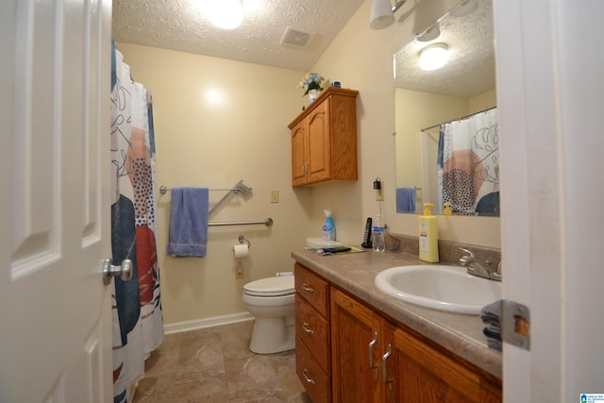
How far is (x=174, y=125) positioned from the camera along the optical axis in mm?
2143

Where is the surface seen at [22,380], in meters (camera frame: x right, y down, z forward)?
(-0.34, 0.22, 0.29)

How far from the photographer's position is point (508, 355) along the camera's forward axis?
13.2 inches

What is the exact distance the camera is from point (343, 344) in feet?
3.07

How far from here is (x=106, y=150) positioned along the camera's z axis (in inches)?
25.5

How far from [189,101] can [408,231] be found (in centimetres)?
212

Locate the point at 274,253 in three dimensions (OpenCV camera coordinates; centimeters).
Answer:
(-28, 52, 242)

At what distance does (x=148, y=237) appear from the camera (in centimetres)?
158

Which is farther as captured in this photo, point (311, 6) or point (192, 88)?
point (192, 88)

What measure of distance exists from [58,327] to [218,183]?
196 cm

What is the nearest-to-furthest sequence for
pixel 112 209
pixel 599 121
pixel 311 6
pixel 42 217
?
pixel 599 121 < pixel 42 217 < pixel 112 209 < pixel 311 6

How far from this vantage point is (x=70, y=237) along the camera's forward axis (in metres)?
0.44

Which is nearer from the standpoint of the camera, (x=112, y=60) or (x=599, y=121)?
(x=599, y=121)

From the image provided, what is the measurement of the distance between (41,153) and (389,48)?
162 cm

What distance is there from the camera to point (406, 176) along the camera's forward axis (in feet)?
4.32

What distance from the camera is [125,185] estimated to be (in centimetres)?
131

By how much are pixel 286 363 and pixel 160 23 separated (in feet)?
8.74

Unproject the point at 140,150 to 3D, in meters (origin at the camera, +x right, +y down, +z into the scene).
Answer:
(-1.06, -0.33, 1.57)

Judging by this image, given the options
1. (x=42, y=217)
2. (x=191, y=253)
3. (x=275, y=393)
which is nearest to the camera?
(x=42, y=217)

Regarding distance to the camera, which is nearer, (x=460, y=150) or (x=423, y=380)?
(x=423, y=380)

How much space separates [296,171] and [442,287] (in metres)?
1.63

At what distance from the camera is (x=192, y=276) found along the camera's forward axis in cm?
217

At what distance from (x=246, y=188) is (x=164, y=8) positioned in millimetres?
1448
